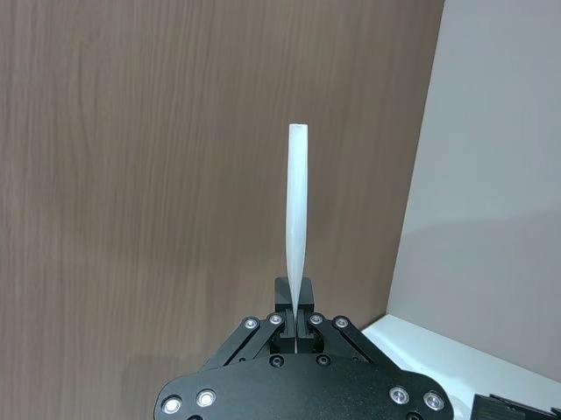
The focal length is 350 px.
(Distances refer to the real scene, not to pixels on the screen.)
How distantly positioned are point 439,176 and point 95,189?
22.54 inches

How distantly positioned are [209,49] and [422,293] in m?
0.607

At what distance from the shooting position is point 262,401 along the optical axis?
0.102m

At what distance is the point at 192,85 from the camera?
11.11 inches

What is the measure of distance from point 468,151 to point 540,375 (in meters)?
0.394

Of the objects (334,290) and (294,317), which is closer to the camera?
(294,317)

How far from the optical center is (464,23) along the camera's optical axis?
57.7cm

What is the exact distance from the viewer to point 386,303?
2.465 feet

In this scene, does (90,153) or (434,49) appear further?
(434,49)

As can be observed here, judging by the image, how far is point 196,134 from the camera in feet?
0.980

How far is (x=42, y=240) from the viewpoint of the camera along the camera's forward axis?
22.6 cm

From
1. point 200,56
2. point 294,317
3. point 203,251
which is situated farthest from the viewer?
point 203,251

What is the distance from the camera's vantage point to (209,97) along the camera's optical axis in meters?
0.298

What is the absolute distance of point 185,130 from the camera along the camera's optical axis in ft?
0.948

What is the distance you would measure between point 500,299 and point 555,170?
0.749 ft

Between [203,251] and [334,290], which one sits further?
[334,290]

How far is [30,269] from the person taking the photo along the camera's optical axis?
0.224 meters

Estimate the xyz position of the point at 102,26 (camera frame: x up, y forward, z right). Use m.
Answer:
(0.121, 0.222, -0.116)

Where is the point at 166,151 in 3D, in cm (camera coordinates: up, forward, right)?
(4.9, 28.1, -9.2)

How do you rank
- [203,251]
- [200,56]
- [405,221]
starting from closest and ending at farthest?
[200,56]
[203,251]
[405,221]

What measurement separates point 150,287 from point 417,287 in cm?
56.3

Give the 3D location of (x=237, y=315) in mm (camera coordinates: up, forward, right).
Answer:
(-120, 398, -48)

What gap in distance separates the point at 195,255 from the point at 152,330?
78 mm
